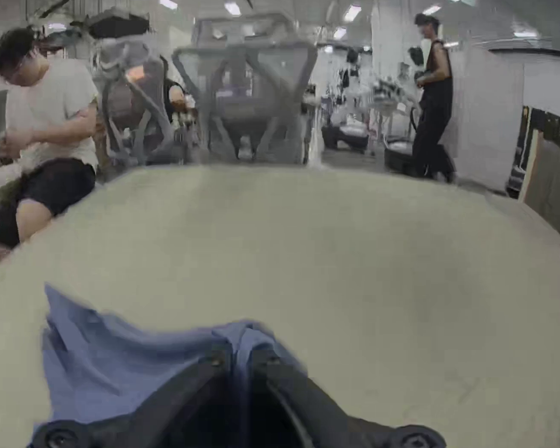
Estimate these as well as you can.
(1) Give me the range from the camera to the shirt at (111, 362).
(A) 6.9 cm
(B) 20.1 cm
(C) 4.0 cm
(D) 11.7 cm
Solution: (B)
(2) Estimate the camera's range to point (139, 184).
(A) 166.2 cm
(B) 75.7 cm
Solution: (B)
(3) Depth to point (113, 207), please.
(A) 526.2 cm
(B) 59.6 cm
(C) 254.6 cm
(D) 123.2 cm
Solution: (B)
